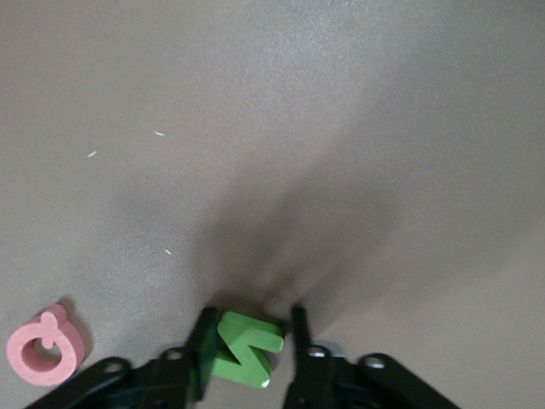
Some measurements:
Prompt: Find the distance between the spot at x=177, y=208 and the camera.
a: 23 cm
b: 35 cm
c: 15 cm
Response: c: 15 cm

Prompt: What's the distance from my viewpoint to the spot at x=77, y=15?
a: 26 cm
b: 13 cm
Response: b: 13 cm

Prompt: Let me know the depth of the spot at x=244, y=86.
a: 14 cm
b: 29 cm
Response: a: 14 cm

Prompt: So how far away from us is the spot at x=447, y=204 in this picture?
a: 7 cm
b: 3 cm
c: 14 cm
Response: c: 14 cm

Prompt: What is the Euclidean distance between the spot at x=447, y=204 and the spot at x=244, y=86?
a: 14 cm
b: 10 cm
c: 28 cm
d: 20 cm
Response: b: 10 cm

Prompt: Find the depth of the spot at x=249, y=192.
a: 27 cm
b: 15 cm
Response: b: 15 cm

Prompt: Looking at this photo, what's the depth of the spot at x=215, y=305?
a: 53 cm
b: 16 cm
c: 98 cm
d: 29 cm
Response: b: 16 cm

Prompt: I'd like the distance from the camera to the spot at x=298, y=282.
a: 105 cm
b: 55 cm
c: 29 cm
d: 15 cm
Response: d: 15 cm

